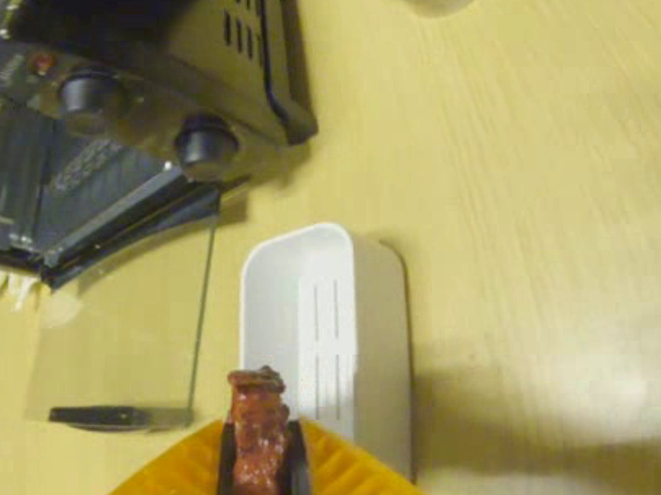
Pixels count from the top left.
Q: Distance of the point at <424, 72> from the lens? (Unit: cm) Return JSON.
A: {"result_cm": 27}
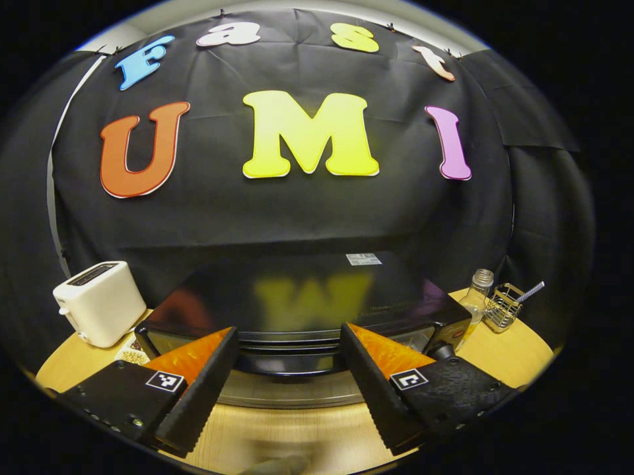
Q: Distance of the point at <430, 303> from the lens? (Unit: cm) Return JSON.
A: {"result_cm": 17}
